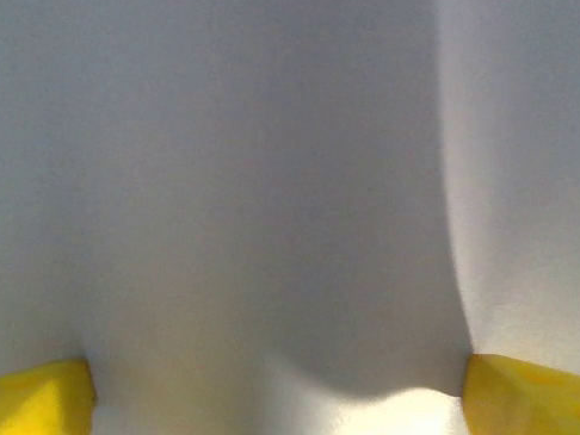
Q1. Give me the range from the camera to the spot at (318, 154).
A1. 2.9 inches, roughly.

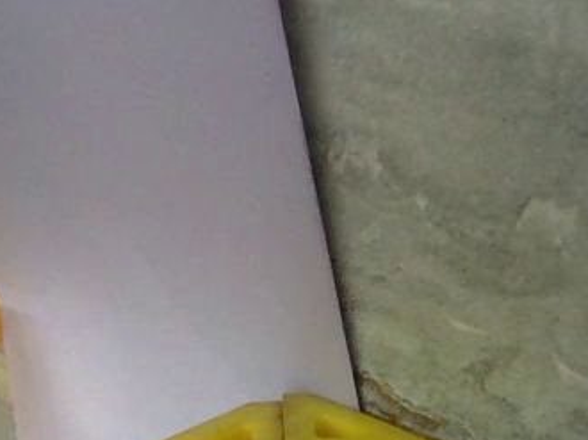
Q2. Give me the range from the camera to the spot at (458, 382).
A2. 3.0 inches, roughly.

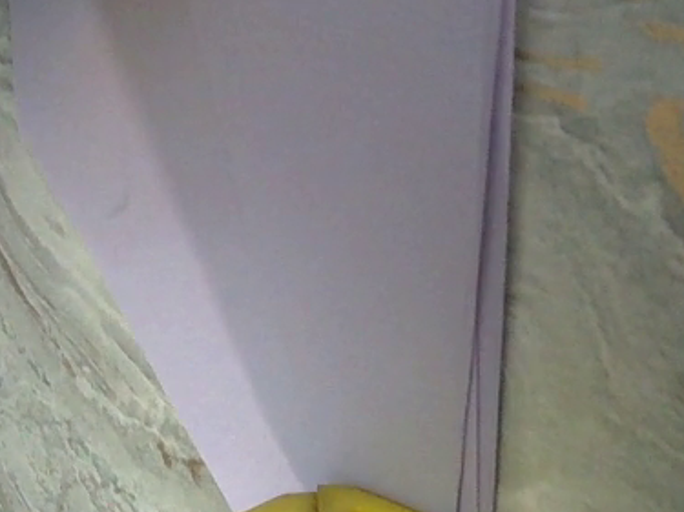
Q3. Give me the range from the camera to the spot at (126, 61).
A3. 4.3 inches, roughly.

